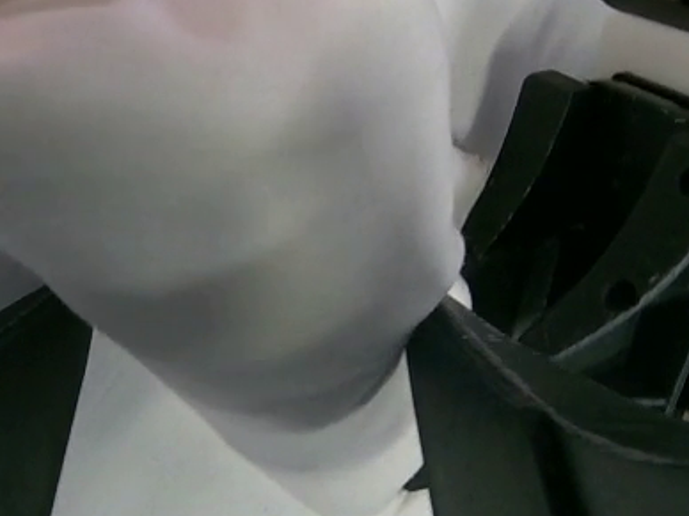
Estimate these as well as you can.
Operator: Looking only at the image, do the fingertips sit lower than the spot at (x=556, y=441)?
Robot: No.
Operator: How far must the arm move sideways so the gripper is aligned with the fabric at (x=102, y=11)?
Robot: Maybe 0.016 metres left.
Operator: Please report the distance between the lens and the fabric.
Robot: About 0.088 metres.
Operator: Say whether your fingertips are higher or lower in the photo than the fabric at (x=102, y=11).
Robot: In the photo, the fingertips appear lower than the fabric at (x=102, y=11).
